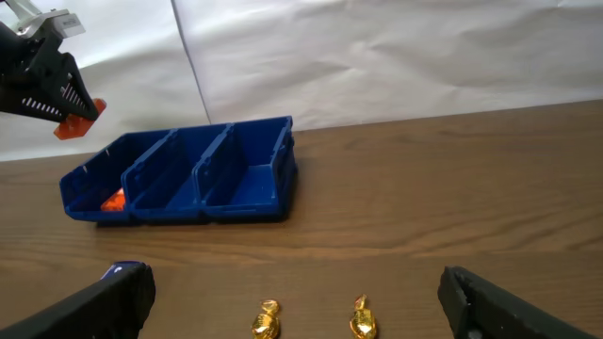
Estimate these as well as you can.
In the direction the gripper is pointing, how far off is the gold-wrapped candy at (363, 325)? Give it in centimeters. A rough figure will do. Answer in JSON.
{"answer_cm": 8}

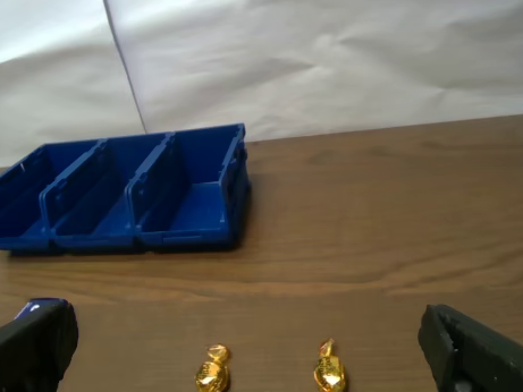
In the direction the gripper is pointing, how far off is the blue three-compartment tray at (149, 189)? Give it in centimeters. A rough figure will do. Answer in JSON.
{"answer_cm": 28}

